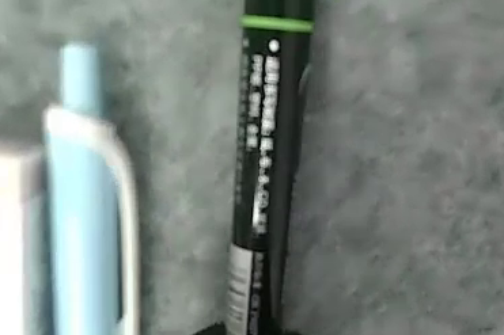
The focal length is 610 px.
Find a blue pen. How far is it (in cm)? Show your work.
Location: (87, 239)
Endpoints: (50, 237), (137, 233)
Apparent size = √((137 − 50)² + (237 − 233)²) = 87 px
Actual size ≈ 1.4 cm
Distance = focal length × actual size ÷ apparent size = 610 × 1.4 ÷ 87 = 9.8 cm
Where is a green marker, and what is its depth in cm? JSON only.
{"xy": [273, 171], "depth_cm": 9.8}
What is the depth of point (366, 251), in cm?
11.3
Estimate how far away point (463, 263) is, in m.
0.11
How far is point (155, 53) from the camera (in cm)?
10.1
